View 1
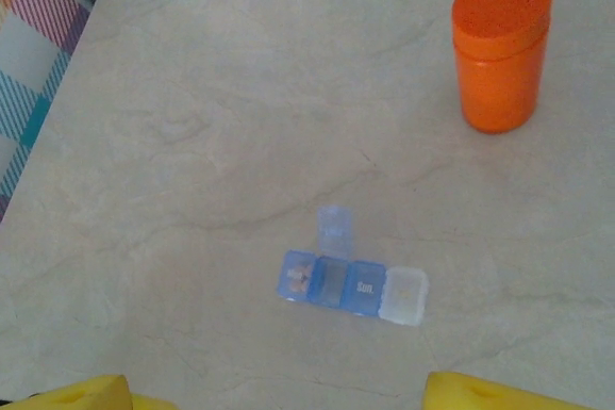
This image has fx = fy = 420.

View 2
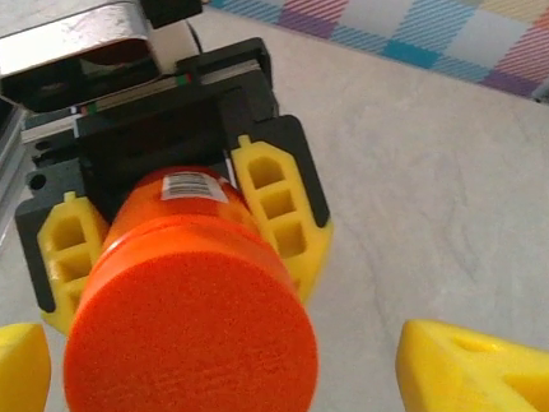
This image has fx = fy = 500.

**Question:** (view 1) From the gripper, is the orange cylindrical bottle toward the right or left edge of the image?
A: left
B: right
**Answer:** B

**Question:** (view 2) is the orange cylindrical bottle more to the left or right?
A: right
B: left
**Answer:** B

